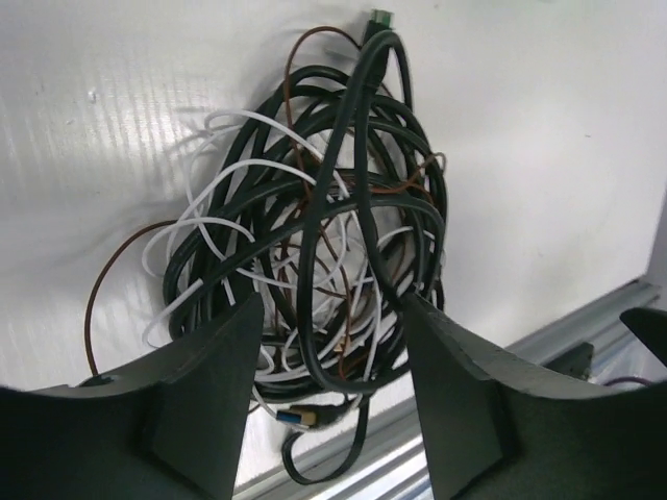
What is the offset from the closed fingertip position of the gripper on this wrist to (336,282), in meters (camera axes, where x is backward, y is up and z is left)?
(-0.071, 0.004, -0.009)

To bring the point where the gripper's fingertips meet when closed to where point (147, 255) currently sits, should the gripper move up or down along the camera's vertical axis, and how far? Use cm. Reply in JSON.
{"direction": "up", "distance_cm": 1.8}

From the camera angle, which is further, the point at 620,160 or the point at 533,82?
the point at 620,160

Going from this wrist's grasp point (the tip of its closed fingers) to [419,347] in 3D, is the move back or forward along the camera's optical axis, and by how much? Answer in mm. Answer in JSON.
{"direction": "back", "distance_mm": 27}

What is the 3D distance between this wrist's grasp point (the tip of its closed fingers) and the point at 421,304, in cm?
3.9

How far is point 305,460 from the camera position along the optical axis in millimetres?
255

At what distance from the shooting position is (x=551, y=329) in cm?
39.9

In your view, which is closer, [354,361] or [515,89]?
[354,361]

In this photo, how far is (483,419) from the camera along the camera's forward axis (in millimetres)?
70

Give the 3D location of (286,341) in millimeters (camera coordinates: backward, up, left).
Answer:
(-204, -41, 18)

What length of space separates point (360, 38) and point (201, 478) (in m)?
0.202

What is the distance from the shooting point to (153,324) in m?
0.177

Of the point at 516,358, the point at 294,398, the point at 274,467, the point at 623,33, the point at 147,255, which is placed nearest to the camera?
the point at 516,358

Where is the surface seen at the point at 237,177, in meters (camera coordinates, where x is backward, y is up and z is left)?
(-0.179, 0.036, 0.037)

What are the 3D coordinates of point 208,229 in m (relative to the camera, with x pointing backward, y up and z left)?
(-0.165, 0.012, 0.046)

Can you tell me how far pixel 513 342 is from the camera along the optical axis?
363 mm

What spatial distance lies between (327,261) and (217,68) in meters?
0.104

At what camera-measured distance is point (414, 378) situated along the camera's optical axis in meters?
0.131

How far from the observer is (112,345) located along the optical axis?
6.92 inches

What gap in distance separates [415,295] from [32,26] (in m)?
0.157

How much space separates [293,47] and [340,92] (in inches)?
1.16

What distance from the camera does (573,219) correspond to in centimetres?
36.6

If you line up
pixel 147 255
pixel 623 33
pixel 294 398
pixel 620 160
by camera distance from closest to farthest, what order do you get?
pixel 147 255 → pixel 294 398 → pixel 623 33 → pixel 620 160

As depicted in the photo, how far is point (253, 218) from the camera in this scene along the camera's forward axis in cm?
17.8

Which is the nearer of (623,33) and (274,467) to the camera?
(274,467)

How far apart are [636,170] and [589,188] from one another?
0.104m

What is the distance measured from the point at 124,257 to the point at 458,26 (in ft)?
0.737
